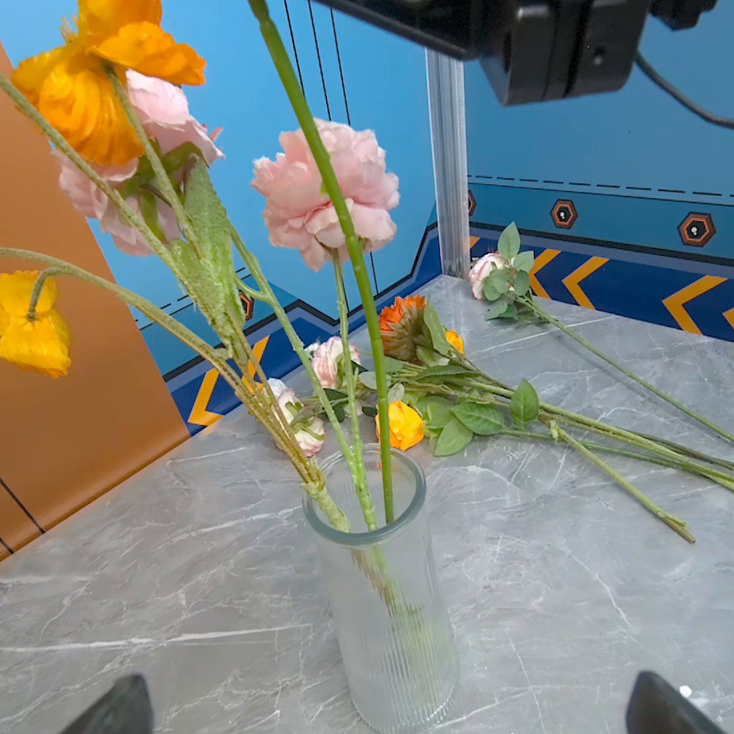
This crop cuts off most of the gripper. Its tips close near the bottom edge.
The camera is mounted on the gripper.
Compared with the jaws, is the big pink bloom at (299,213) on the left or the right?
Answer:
left
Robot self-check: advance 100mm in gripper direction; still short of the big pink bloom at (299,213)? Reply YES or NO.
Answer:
YES
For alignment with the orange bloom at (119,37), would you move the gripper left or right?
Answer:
left
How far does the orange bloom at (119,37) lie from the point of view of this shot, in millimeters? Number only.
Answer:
178
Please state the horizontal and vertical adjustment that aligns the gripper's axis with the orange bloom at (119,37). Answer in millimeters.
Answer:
left by 96, up by 124
